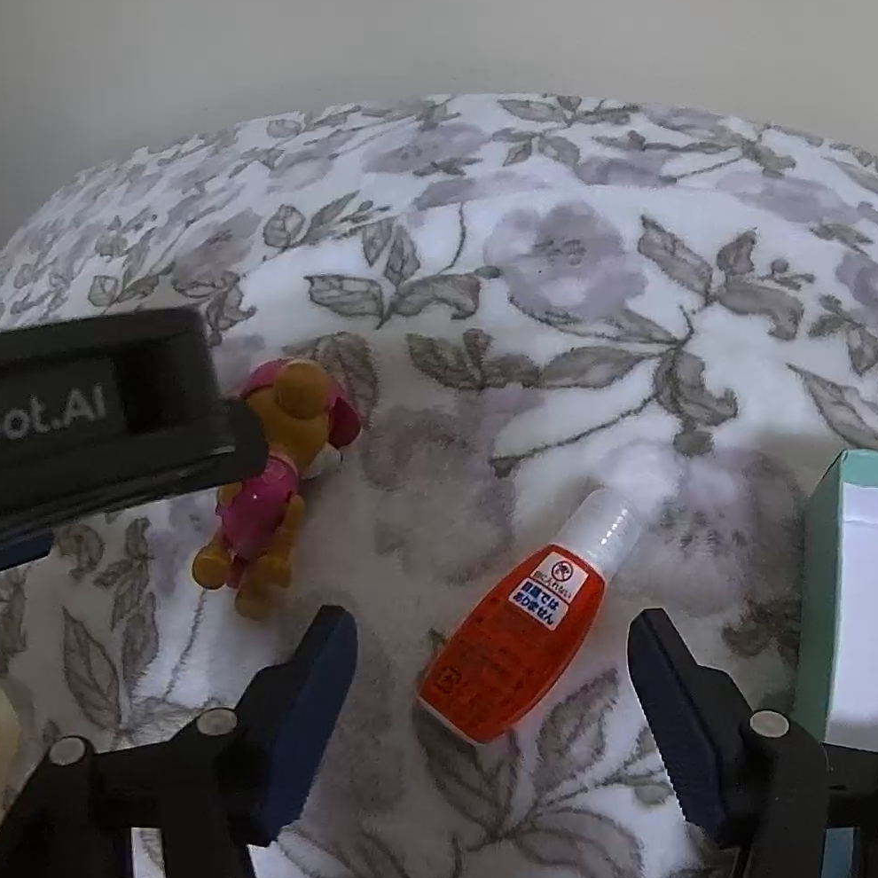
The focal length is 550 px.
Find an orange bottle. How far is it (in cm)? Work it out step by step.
Pixel: (522, 628)
Opposite edges: (502, 577), (582, 645)
Size in pixels = √((582 - 502)² + (645 - 577)²) = 105 px
True size ≈ 2.6 cm
Distance = focal length × true size / size in pixels = 550 × 2.6 / 105 = 13.6 cm
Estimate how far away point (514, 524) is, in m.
0.161
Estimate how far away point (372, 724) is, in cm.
13.6
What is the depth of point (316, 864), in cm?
11.7
